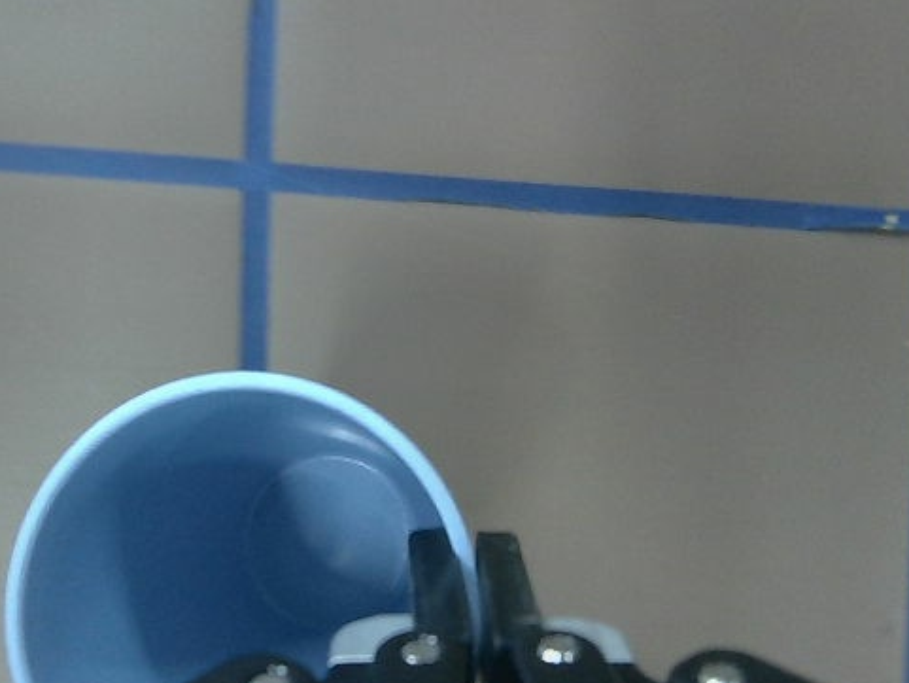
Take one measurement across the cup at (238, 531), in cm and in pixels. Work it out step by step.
Real size ≈ 8.0 cm
Endpoints: (6, 601), (435, 472)
Size in the image = sqrt((435 - 6)^2 + (601 - 472)^2) = 448 px
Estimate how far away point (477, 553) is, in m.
0.156
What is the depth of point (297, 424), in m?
0.219
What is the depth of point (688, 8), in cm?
30.6
